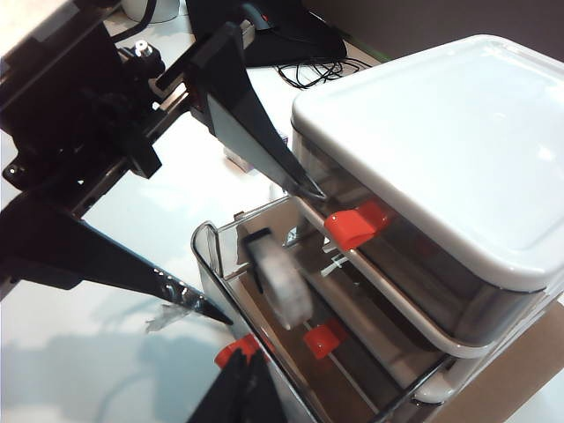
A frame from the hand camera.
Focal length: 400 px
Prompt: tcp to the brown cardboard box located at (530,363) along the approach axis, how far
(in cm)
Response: 11.4 centimetres

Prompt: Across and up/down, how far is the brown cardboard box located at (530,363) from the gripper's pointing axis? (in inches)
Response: right 6.6 inches; down 5.6 inches

